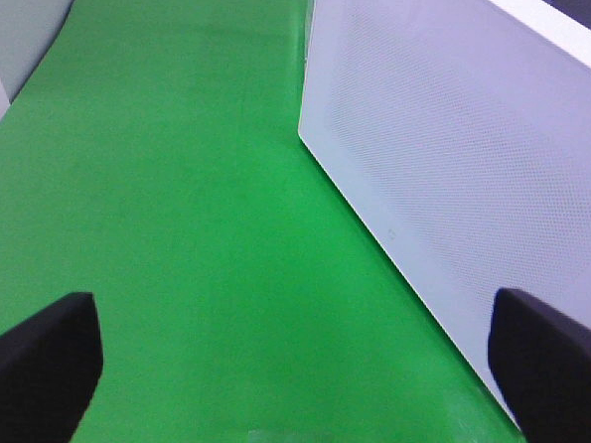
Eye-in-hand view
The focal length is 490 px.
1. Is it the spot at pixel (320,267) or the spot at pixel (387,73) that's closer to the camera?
In the comparison between the spot at pixel (320,267) and the spot at pixel (387,73), the closer to the camera is the spot at pixel (387,73).
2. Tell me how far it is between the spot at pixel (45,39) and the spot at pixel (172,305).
Between the spot at pixel (45,39) and the spot at pixel (172,305), the distance is 43.1cm.
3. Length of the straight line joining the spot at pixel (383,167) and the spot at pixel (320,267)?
A string stretched from the spot at pixel (383,167) to the spot at pixel (320,267) would measure 10.4cm.
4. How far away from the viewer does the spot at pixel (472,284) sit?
From the look of it, the spot at pixel (472,284) is 34.4cm from the camera.
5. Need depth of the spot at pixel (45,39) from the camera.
The camera is separated from the spot at pixel (45,39) by 62.0cm.
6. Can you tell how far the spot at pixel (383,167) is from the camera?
The camera is separated from the spot at pixel (383,167) by 39.6cm.
